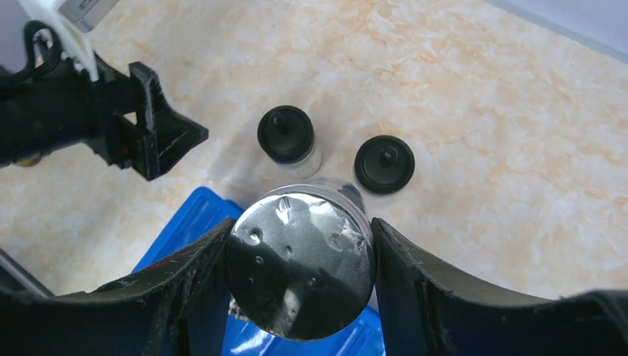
gripper aperture needed for the black cap @ [384, 159]?
1. 0.061 metres
2. 0.124 metres
1.
How far is it from the black cap @ [384, 159] over to the silver-capped jar @ [299, 246]?
1. 0.113 metres
2. 0.228 metres
2.
